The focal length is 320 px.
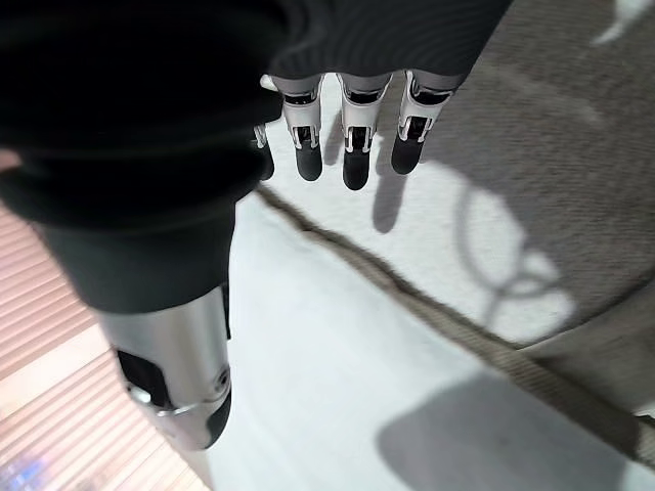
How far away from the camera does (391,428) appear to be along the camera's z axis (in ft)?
0.919

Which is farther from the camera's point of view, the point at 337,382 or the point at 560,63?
the point at 337,382

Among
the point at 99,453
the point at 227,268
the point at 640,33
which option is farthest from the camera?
the point at 99,453

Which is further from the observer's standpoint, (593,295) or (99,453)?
(99,453)

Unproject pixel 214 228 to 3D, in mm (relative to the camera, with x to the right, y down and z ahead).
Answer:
(-25, -8, 83)

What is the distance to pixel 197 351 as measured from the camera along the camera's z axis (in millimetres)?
103

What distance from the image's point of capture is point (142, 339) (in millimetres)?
94

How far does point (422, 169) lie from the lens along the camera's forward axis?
0.705 ft

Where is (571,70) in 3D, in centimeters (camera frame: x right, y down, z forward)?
(12.7, -9.4, 15.8)

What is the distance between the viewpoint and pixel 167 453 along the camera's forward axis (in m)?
1.094

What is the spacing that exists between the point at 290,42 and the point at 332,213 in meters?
0.206

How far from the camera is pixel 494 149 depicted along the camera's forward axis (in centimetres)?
18.9

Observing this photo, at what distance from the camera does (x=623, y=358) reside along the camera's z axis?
0.187 metres

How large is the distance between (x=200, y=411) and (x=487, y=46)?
0.726 feet

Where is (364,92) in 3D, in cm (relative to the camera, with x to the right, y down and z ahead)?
(2.1, -6.8, 13.2)

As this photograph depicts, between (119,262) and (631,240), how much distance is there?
23.5 centimetres

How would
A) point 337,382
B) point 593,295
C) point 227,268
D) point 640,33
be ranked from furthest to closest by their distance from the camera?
point 337,382
point 593,295
point 640,33
point 227,268

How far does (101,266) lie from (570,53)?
8.57 inches

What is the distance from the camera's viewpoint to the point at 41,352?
3.502 feet

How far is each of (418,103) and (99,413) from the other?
4.323 ft

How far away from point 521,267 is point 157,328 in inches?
8.22

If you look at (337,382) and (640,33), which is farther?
(337,382)

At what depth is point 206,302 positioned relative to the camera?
9.6cm
